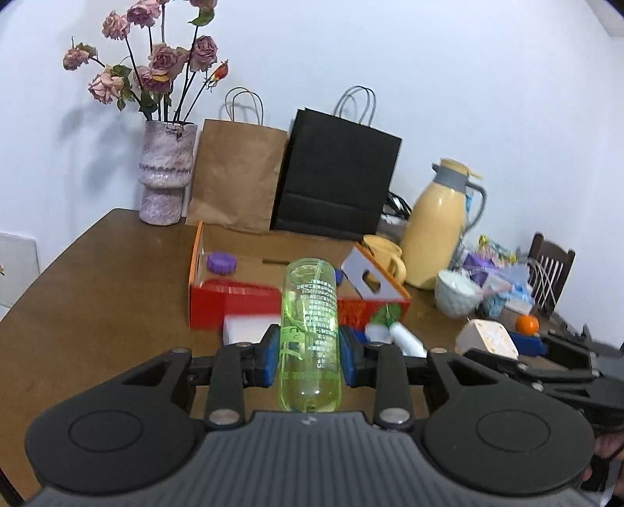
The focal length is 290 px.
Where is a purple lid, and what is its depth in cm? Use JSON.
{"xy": [222, 263], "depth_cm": 49.0}
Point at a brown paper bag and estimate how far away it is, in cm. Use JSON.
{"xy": [239, 157], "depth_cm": 63.0}
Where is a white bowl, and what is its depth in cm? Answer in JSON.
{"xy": [458, 295], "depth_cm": 53.4}
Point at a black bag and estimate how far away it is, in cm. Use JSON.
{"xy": [339, 164], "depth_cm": 63.8}
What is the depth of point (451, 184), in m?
0.598
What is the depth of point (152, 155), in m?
0.526
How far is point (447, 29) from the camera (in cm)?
60.5
